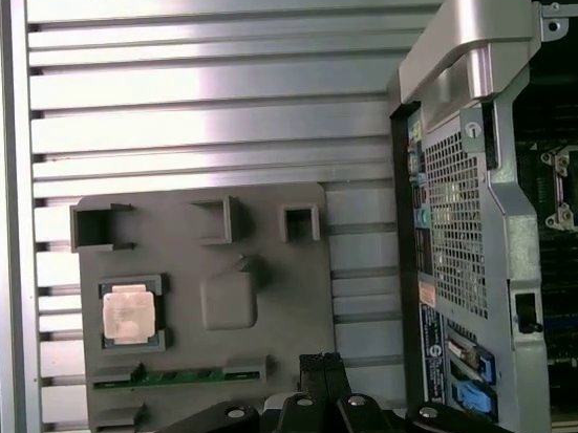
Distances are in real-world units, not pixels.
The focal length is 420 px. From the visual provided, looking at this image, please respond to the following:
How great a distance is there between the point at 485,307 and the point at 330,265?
160 mm

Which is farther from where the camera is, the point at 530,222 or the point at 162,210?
the point at 162,210

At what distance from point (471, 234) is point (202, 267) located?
0.733ft

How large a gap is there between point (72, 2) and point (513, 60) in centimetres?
37.4

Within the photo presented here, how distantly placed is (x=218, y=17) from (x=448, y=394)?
39.0 cm

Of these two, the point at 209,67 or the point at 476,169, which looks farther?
the point at 209,67

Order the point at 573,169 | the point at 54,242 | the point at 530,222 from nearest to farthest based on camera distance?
1. the point at 530,222
2. the point at 573,169
3. the point at 54,242

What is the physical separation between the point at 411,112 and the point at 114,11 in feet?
0.93

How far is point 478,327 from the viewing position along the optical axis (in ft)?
0.79

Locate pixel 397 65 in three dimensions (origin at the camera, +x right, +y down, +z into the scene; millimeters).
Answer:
(99, -138, 375)

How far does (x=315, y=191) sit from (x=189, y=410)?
22.0 cm

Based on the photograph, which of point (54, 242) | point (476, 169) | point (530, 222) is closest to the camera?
point (530, 222)

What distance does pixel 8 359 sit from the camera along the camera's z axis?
373 millimetres

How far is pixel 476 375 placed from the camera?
0.26 metres

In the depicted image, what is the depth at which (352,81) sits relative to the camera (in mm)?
375

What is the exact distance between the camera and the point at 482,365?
0.763 feet

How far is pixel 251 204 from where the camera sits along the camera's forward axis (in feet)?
1.21

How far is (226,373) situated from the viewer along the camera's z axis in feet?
1.14

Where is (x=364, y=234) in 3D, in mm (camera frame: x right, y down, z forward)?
(68, 16, 374)

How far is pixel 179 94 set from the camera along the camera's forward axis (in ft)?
1.23

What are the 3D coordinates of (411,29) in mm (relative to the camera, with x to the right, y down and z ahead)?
(113, -172, 375)

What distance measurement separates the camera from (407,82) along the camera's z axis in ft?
0.98

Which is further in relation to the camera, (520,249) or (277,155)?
(277,155)
